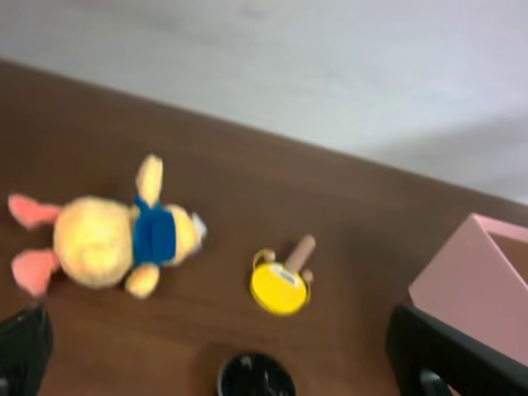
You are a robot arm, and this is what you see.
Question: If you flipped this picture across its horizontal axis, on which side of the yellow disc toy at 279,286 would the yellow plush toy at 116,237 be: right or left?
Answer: left

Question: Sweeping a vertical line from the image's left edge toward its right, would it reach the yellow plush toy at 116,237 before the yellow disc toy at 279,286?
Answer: yes

